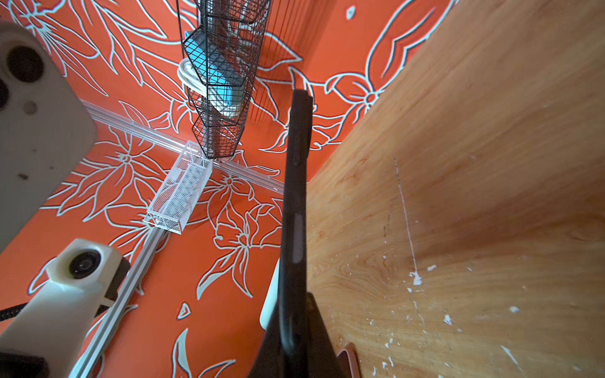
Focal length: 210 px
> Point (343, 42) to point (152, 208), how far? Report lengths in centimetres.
61.2 cm.
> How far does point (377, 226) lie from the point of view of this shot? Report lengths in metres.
0.314 m.
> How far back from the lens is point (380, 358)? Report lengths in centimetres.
23.1 cm.
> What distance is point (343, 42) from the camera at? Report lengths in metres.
0.431 m.
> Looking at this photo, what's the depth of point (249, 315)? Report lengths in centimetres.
69.9 cm.
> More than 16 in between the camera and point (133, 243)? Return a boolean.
True
